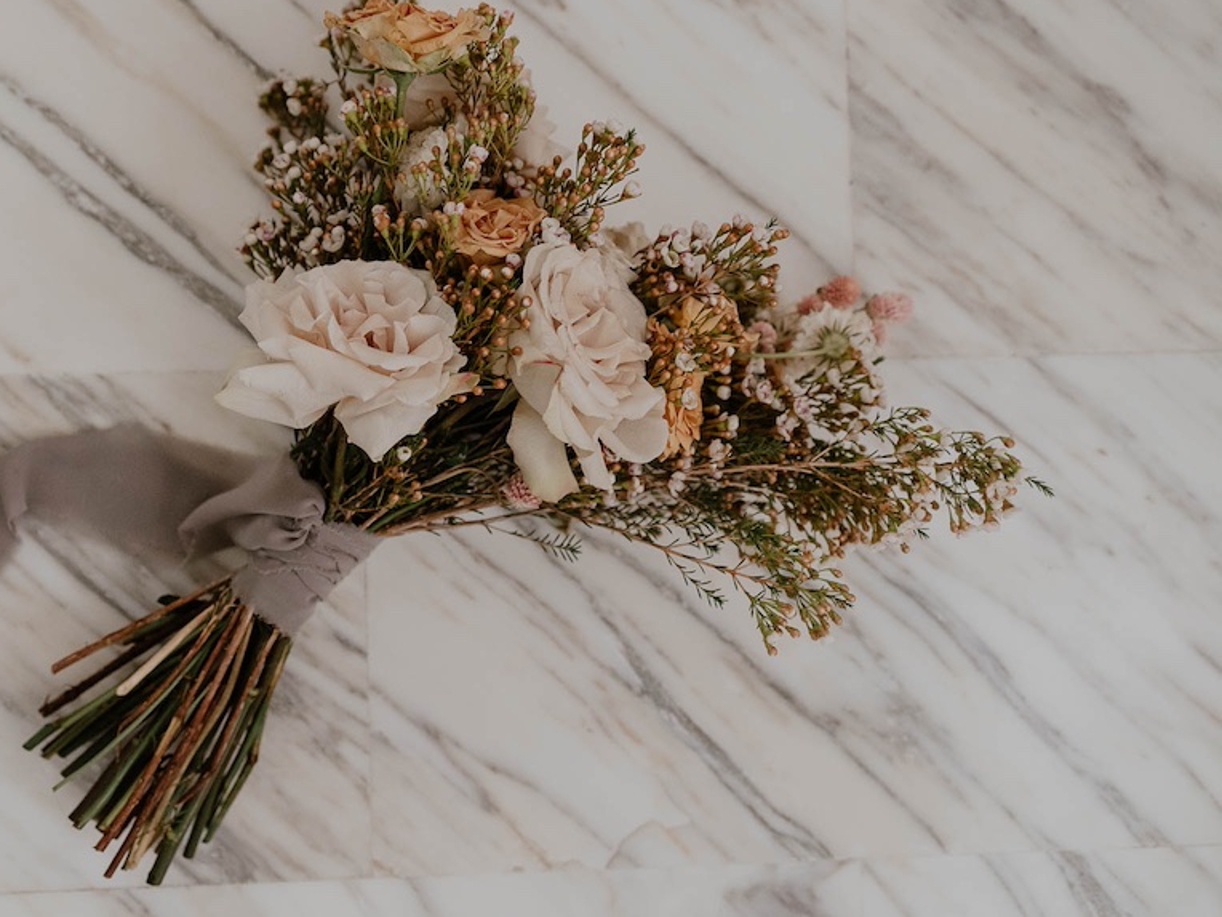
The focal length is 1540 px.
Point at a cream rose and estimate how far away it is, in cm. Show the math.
Pixel: (581, 372)
Opposite edges: (575, 247), (575, 490)
Apparent size = 490 - 247 = 243 px
True size ≈ 8.8 cm
Depth = focal length × true size / apparent size = 1540 × 8.8 / 243 = 55.8 cm
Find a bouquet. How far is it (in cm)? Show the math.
Pixel: (499, 399)
Opposite edges: (59, 663), (851, 279)
Apparent size = √((851 - 59)² + (663 - 279)²) = 880 px
True size ≈ 34.2 cm
Depth = focal length × true size / apparent size = 1540 × 34.2 / 880 = 59.9 cm
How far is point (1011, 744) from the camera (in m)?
0.708
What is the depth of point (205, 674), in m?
0.638
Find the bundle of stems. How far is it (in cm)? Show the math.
Pixel: (165, 724)
Opposite edges: (107, 874), (232, 586)
Apparent size = √((232 - 107)² + (874 - 586)²) = 314 px
True size ≈ 13.1 cm
Depth = focal length × true size / apparent size = 1540 × 13.1 / 314 = 64.2 cm
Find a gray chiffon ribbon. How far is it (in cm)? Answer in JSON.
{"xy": [96, 503], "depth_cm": 66.9}
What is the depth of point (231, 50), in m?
0.683
